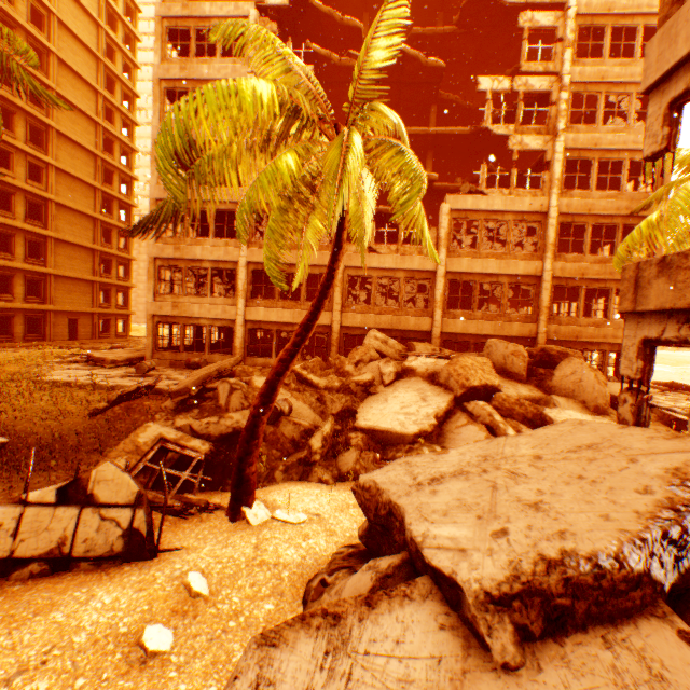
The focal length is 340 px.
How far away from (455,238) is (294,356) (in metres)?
20.1

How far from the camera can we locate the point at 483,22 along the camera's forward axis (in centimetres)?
1997

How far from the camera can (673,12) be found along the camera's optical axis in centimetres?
443

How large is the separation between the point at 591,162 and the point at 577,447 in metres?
18.7

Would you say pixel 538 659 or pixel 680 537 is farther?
pixel 680 537

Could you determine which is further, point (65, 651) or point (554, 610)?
point (65, 651)

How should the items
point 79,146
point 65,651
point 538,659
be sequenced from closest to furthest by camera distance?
point 538,659, point 65,651, point 79,146

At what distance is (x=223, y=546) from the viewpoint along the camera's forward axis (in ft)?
15.4

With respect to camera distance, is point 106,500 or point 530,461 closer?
point 530,461

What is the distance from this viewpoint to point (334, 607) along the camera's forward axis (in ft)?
8.21

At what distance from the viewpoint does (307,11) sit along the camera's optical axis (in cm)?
1972

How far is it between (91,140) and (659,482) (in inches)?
1786

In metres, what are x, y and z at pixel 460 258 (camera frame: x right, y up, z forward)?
(5.68, 4.25, 16.91)

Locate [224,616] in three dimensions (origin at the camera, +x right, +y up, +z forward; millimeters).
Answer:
(-1211, -2732, 3477)

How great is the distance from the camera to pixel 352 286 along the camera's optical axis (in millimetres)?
24625

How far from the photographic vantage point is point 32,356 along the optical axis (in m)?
18.2

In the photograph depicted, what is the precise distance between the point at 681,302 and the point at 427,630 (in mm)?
4336

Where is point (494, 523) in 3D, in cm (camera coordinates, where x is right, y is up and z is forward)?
(117, -140, 271)

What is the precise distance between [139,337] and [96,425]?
127ft

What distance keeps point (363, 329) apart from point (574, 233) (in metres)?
14.1

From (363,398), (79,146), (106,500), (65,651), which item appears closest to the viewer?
(65,651)

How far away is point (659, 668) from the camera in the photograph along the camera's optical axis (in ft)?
6.07

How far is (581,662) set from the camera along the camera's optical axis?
6.37 feet
